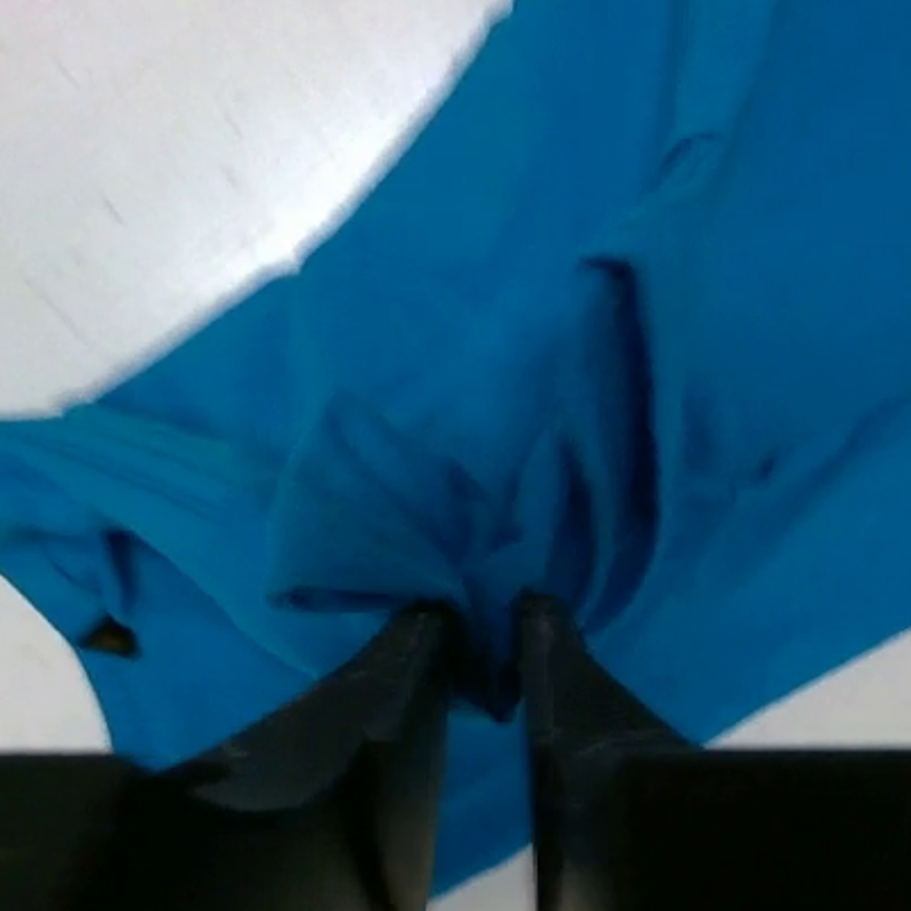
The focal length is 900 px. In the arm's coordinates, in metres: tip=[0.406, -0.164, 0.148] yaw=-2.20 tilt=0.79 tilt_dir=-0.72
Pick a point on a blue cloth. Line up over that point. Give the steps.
Blue cloth: at (780, 288)
Going straight down, the gripper lands at: (472, 551)
Gap right in the image ~ 0.095 m
Gap up in the image ~ 0.073 m
Image right, in the arm's axes = (cos(yaw), sin(yaw)) = (cos(-2.20), sin(-2.20)) = (-0.589, -0.808)
Image up, in the arm's axes = (-sin(yaw), cos(yaw)) = (0.808, -0.589)
Move = gap right * image right + gap up * image up = 0.095 * (-0.589, -0.808) + 0.073 * (0.808, -0.589) = (0.003, -0.120) m
New position = tip + move = (0.406, -0.164) + (0.003, -0.120) = (0.409, -0.284) m
Distance to move = sqrt(0.003**2 + (-0.120)**2) = 0.120 m
Already lined up (within 0.02 m)? 0.120 >= 0.02, so no
